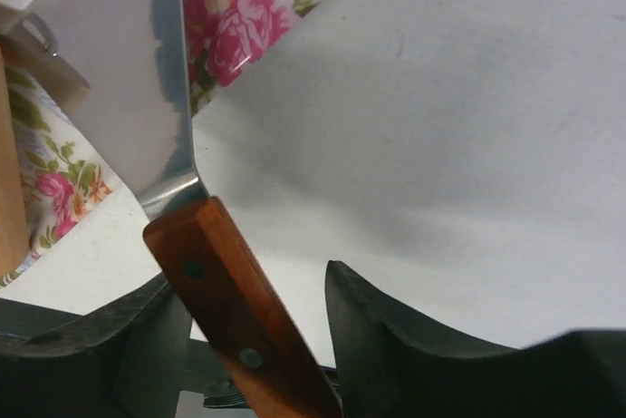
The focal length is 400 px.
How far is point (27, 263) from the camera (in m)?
0.188
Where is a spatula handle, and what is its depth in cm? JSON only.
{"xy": [240, 308], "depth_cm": 10.0}
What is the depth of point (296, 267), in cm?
19.4
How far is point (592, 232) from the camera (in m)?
0.155
